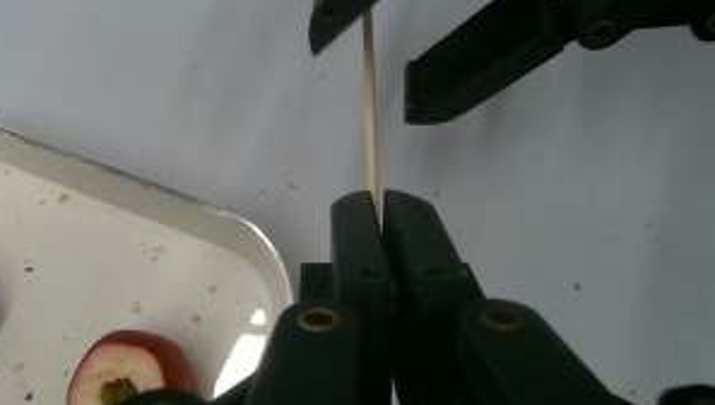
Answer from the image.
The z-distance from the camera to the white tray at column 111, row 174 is 15cm.
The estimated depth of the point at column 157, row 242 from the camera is 16cm.
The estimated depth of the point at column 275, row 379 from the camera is 6cm.
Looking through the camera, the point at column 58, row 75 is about 18cm away.
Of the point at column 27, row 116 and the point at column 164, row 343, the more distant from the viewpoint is the point at column 27, row 116.
